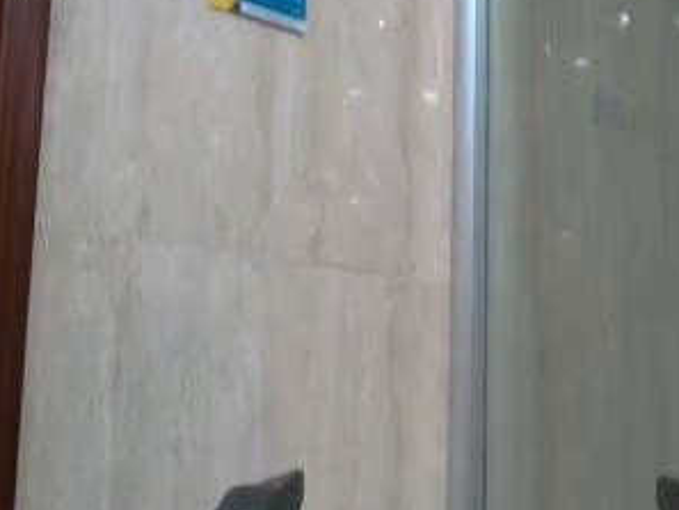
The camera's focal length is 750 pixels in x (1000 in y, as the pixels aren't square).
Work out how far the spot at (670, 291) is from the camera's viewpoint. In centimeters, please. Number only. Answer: 69.6
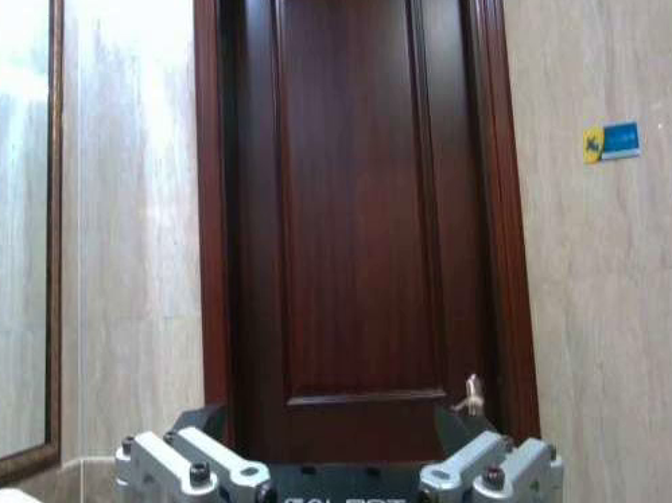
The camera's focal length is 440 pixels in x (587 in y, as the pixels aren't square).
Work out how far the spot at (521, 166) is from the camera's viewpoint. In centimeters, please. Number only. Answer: 111.5
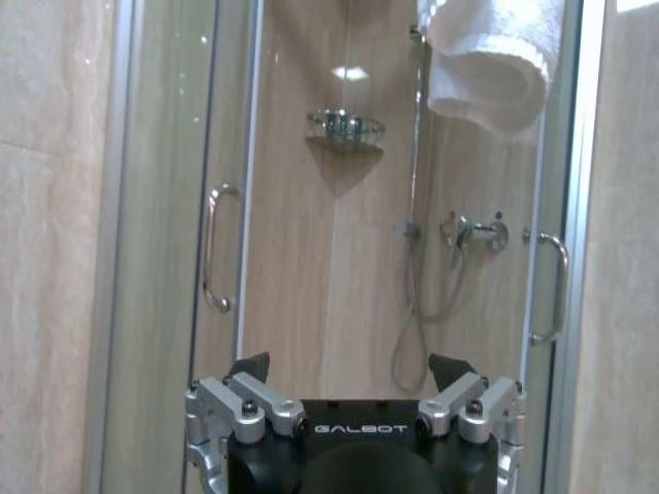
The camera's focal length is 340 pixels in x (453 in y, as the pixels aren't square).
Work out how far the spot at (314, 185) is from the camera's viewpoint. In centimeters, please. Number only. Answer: 131.0
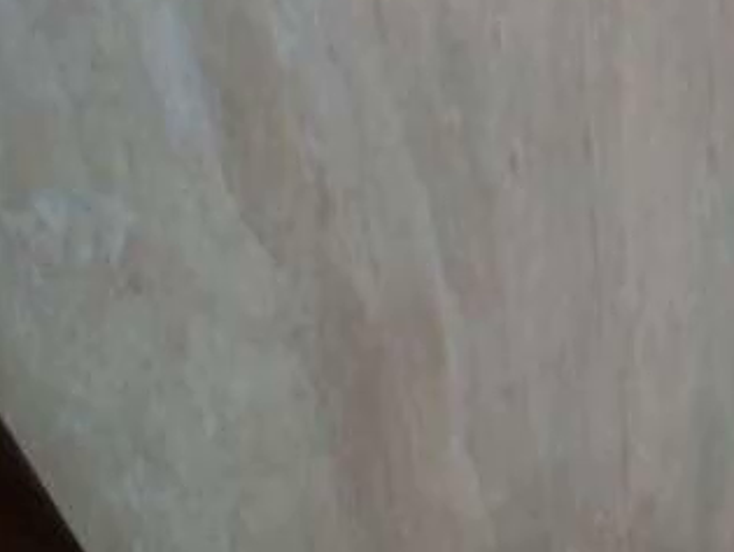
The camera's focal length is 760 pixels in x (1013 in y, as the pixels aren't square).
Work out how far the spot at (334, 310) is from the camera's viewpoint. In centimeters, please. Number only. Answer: 25.1
